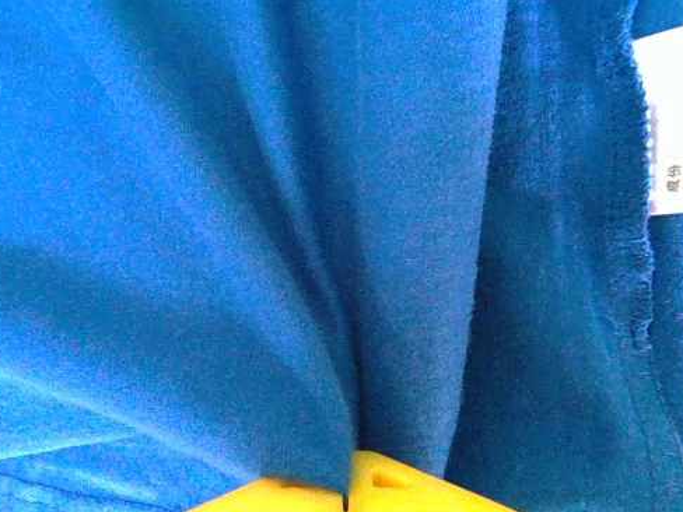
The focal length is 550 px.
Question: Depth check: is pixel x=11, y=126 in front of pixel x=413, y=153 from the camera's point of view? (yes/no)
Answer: no

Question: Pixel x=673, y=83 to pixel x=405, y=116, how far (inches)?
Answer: 2.0

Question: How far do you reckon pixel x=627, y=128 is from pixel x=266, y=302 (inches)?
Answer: 2.9

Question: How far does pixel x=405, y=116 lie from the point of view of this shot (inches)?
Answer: 3.8

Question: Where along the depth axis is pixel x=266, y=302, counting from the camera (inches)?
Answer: 4.1

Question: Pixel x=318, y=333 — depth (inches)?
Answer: 4.1

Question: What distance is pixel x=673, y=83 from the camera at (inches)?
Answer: 4.0

